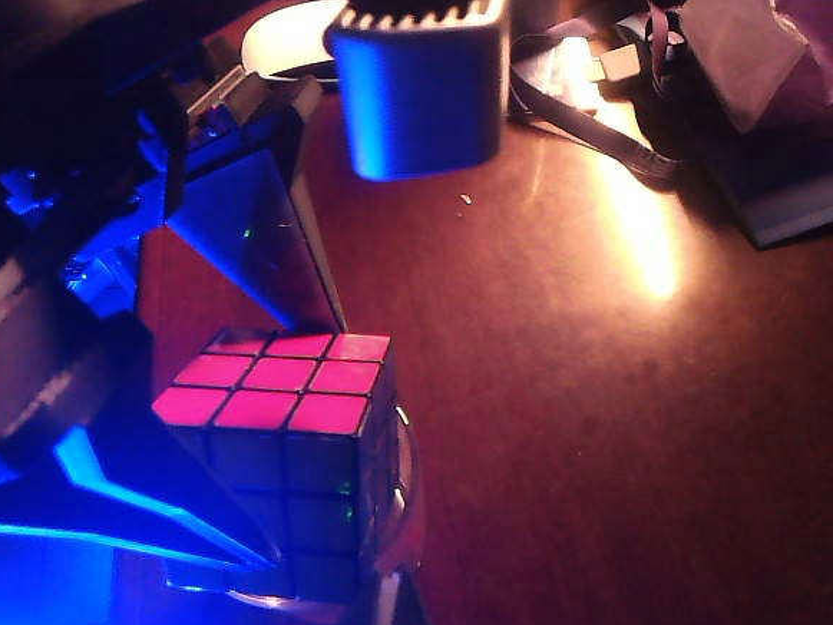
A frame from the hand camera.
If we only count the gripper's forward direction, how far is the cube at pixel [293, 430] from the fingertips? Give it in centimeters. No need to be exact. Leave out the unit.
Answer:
6
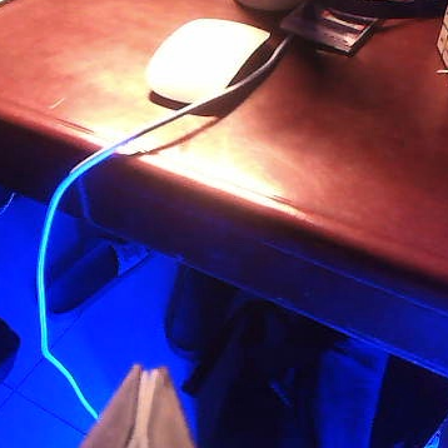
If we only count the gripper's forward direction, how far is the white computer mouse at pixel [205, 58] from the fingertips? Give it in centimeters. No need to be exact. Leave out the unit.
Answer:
29
